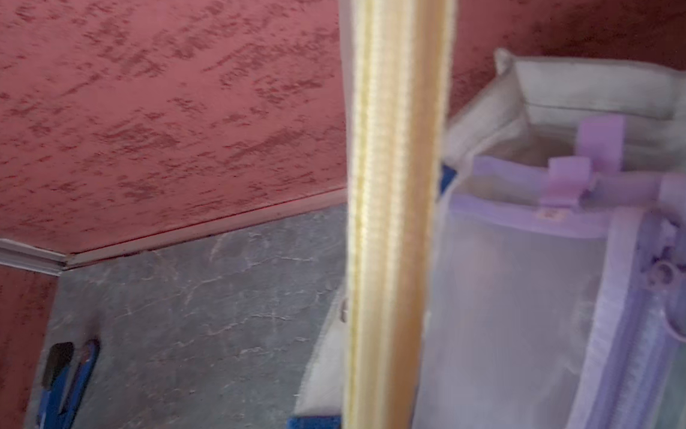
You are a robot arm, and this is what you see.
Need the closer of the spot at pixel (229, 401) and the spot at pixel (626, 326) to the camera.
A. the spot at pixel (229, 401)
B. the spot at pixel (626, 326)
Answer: B
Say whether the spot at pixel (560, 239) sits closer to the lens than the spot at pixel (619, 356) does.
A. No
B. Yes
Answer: A
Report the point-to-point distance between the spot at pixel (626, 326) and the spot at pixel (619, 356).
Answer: 1.1 centimeters
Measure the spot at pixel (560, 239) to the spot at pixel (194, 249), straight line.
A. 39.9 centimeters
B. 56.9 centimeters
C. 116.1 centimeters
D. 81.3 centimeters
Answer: B
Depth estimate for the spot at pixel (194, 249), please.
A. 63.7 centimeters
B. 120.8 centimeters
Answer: A
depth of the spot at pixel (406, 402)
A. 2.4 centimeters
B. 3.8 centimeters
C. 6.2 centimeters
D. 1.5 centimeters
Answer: C
